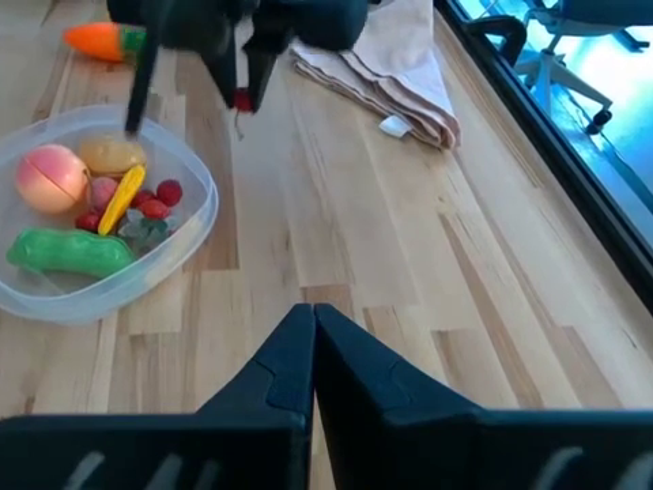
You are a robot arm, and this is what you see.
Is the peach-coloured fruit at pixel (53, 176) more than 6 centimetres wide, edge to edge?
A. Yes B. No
B. No
